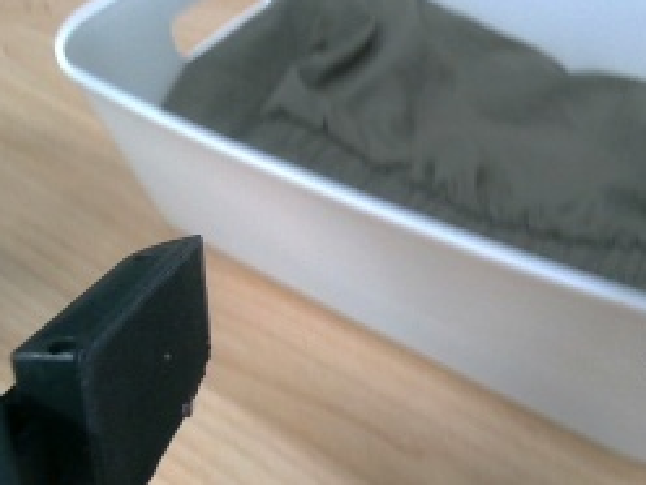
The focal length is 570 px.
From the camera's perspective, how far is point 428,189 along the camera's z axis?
218 mm

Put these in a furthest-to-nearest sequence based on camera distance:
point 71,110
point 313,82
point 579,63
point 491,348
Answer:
point 71,110 → point 579,63 → point 313,82 → point 491,348

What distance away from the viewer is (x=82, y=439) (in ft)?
0.212

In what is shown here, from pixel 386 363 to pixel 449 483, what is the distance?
0.049 metres

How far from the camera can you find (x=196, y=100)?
0.269 m

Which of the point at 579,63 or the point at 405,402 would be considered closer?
the point at 405,402

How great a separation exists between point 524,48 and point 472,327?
0.630 feet

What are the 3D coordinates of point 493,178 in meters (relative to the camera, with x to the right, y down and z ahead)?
(0.070, -0.026, 0.228)

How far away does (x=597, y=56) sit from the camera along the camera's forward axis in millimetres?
272

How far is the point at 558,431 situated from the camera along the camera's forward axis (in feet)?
0.619

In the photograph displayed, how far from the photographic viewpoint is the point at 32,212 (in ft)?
0.994

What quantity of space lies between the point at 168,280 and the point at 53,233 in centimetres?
23.7

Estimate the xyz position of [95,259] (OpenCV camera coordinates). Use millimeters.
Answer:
(-105, 8, 274)

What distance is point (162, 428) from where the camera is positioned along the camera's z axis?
0.261ft

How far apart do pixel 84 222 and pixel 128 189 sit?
0.092ft

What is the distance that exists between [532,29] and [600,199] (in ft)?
0.416

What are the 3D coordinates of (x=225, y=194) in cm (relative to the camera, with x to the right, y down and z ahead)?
(-3.2, -1.6, 19.5)

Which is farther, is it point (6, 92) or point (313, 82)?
point (6, 92)

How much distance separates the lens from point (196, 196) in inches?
8.49

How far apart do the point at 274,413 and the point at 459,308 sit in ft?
0.295

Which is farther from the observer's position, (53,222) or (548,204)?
(53,222)

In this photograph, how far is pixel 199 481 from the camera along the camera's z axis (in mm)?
199

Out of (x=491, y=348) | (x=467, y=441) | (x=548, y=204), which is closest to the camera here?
(x=491, y=348)
